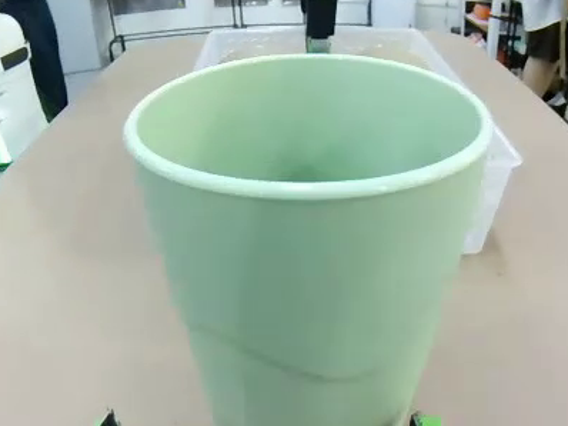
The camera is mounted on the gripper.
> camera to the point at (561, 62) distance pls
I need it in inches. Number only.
64.0
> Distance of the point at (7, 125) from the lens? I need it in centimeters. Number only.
73.6
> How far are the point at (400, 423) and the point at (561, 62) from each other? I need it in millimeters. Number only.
1860
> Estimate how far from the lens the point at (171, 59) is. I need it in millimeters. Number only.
747
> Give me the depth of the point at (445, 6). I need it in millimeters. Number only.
3631
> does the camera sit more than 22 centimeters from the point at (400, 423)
no
